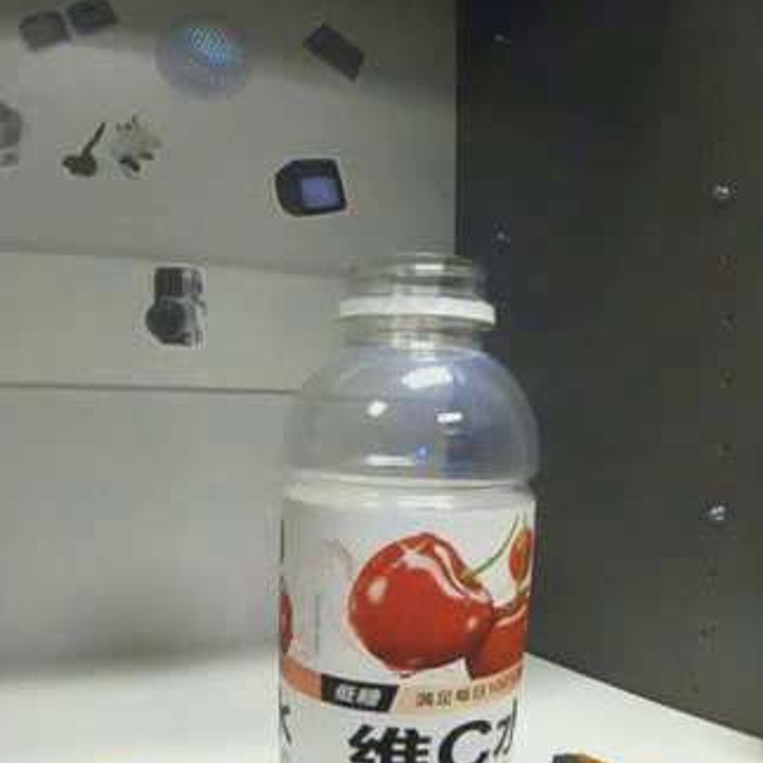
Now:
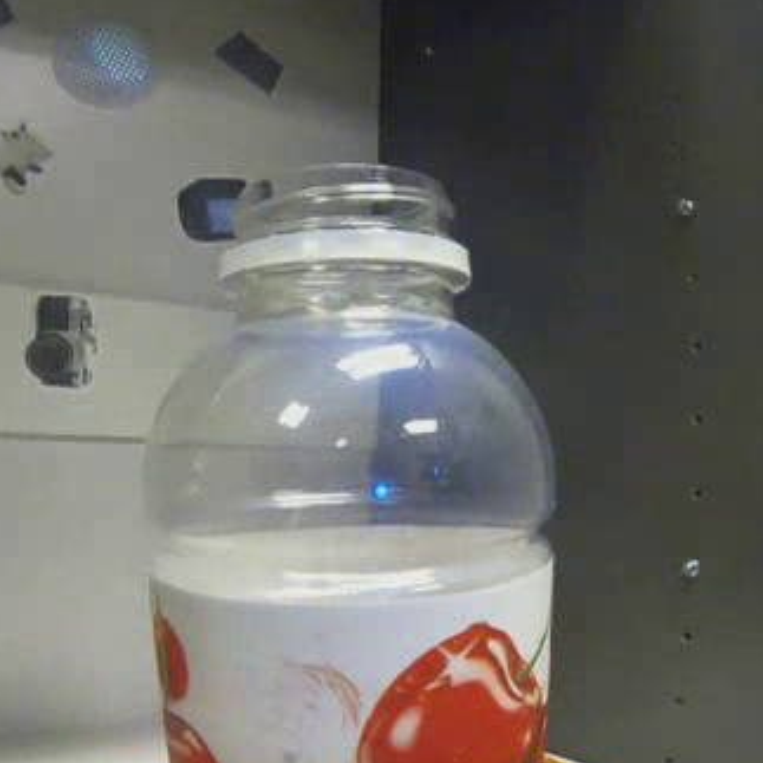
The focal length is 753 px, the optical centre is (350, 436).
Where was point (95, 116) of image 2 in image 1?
[197, 107]
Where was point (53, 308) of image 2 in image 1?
[168, 278]
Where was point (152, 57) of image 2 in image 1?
[245, 50]
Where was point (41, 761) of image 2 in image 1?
[154, 674]
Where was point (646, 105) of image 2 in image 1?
[689, 98]
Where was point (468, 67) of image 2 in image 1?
[536, 55]
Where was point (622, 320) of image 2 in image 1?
[665, 293]
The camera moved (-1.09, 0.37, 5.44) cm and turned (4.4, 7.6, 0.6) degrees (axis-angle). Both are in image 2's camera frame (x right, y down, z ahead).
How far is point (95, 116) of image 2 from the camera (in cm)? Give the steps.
In image 1: (197, 107)
Lens distortion: too large to triangulate
Depth by eye ~ 35.9 cm
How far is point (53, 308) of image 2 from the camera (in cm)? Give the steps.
In image 1: (168, 278)
Lens distortion: too large to triangulate
Depth by eye ~ 33.8 cm
